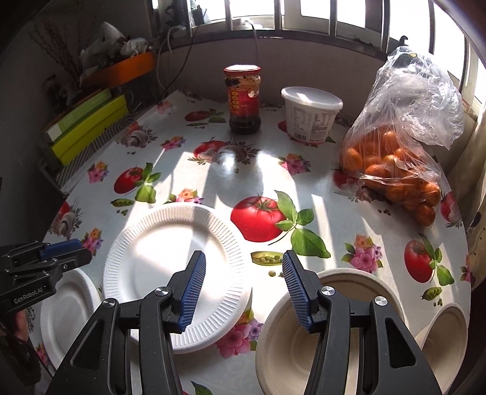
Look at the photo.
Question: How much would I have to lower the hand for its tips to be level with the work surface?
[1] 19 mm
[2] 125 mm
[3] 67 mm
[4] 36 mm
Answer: [3]

